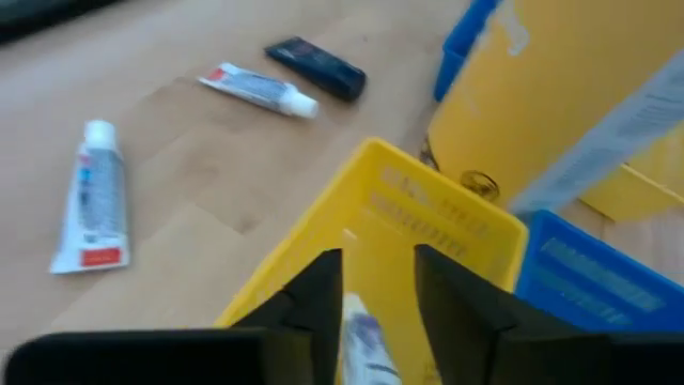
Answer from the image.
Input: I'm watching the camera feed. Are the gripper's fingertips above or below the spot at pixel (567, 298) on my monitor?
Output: Above.
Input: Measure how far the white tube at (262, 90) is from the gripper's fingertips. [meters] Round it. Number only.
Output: 0.22
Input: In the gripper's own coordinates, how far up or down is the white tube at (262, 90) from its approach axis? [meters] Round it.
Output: 0.04 up
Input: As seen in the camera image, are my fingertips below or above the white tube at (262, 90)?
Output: Below.
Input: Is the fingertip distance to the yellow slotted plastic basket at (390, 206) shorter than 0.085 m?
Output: No.
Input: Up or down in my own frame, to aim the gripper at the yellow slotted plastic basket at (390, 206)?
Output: down
